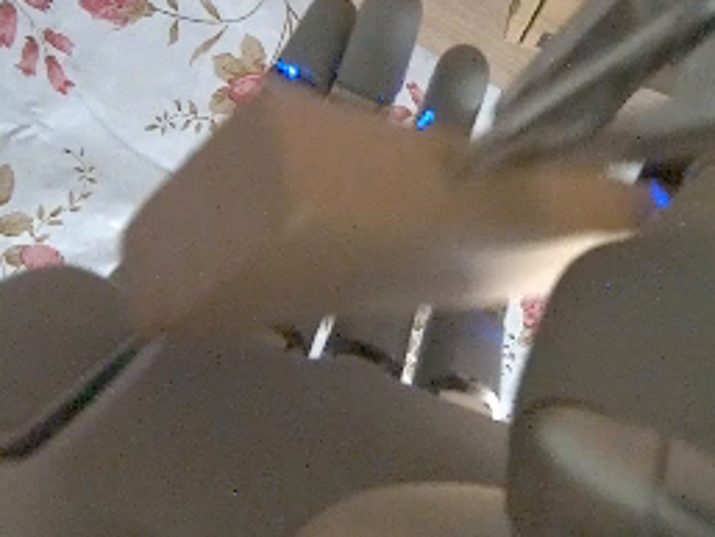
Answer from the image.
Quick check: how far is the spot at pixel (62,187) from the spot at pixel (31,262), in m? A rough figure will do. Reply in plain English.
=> The estimated distance from the spot at pixel (31,262) to the spot at pixel (62,187) is 0.05 m.
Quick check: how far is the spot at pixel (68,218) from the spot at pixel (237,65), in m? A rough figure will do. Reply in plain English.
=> The estimated distance from the spot at pixel (237,65) to the spot at pixel (68,218) is 0.16 m.
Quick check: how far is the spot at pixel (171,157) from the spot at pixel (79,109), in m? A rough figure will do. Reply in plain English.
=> The estimated distance from the spot at pixel (79,109) to the spot at pixel (171,157) is 0.07 m.
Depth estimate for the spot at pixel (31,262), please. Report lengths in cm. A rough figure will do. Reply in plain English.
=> In this image, the depth of the spot at pixel (31,262) is roughly 45 cm.
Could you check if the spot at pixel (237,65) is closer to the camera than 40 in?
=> yes
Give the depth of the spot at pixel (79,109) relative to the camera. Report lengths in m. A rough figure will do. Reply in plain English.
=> The spot at pixel (79,109) sits 0.45 m from the camera.
